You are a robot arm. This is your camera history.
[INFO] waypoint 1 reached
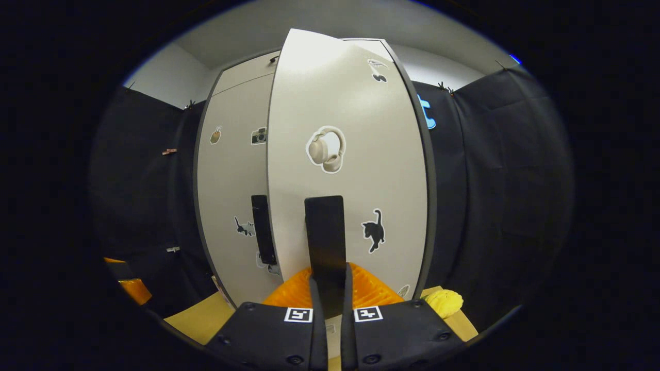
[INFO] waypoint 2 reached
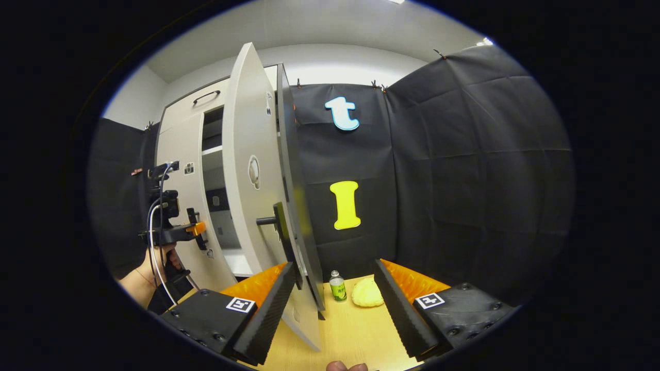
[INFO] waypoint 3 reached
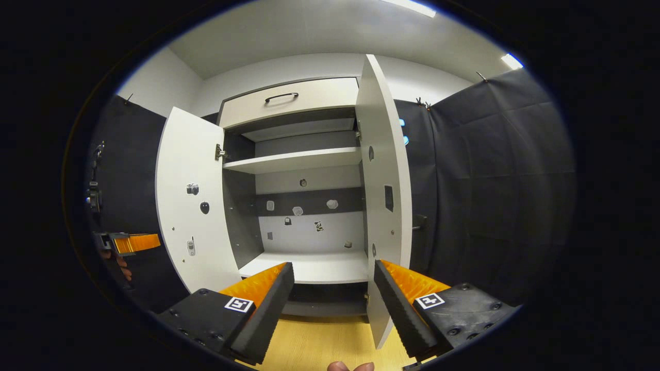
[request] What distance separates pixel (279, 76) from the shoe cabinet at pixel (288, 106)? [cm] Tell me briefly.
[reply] The distance of pixel (279, 76) from the shoe cabinet at pixel (288, 106) is about 110.7 centimeters.
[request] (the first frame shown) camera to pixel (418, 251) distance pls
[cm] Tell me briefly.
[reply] Relative to the camera, pixel (418, 251) sits at a depth of 18.7 centimeters.
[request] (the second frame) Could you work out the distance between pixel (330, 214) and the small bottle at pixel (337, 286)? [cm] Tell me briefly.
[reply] The small bottle at pixel (337, 286) lies at a distance from pixel (330, 214) of about 50.4 centimeters.
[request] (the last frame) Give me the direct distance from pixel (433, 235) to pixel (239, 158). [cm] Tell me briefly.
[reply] The actual distance between pixel (433, 235) and pixel (239, 158) is close to 134.2 centimeters.
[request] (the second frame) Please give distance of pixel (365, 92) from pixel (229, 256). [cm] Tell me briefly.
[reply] The 3D distance between pixel (365, 92) and pixel (229, 256) comes to 145.9 centimeters.
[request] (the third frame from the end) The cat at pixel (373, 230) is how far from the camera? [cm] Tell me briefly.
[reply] Looking through the camera, the cat at pixel (373, 230) is about 15.0 centimeters away.
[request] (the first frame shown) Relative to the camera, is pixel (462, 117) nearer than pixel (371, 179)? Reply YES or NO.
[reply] NO
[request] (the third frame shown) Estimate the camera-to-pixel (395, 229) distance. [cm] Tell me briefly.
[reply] Pixel (395, 229) is at a depth of 21.5 centimeters.
